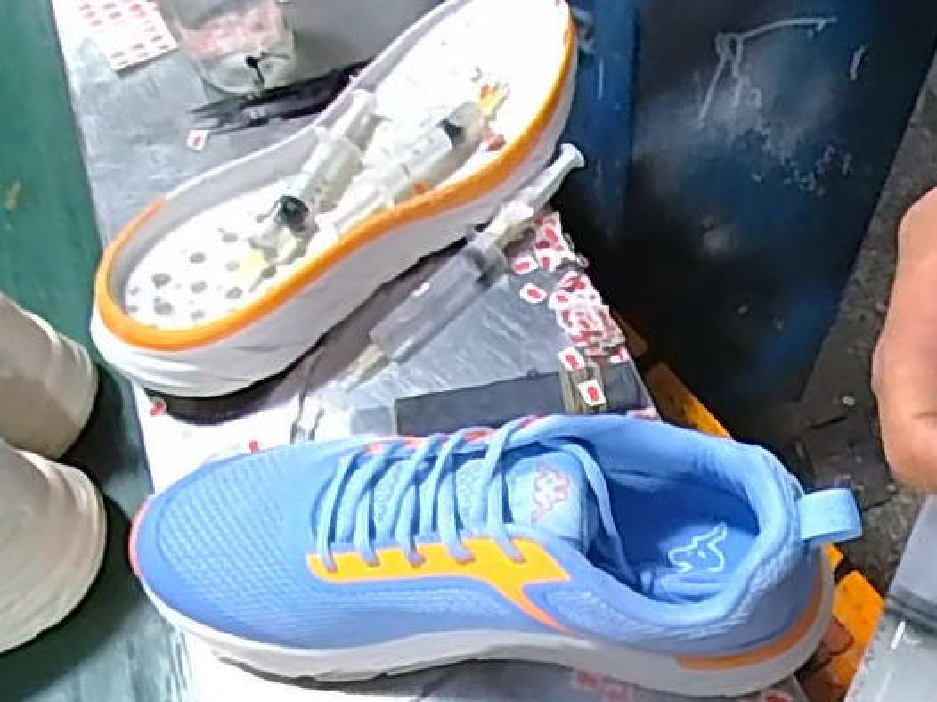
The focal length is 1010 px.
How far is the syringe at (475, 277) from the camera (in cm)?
52.9
